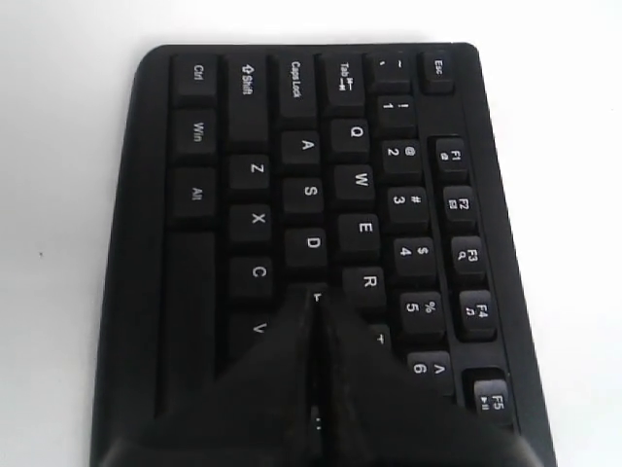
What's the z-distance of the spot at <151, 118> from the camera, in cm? 18.2
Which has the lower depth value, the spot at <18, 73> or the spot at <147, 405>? spot at <147, 405>
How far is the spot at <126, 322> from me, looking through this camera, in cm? 15.9
